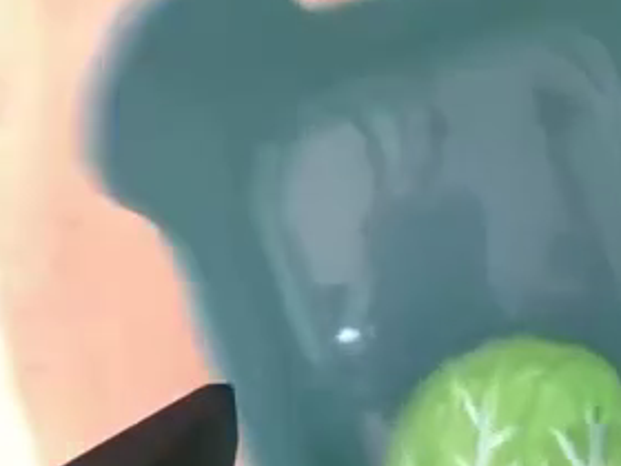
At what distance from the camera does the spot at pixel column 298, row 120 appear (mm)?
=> roughly 155 millimetres
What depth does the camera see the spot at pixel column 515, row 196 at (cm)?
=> roughly 15.0 centimetres
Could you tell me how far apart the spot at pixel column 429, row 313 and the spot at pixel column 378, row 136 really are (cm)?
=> roughly 3.9 centimetres
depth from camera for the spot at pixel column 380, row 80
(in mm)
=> roughly 153 millimetres
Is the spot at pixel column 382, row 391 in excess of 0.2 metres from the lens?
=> nope
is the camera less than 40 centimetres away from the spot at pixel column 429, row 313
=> yep
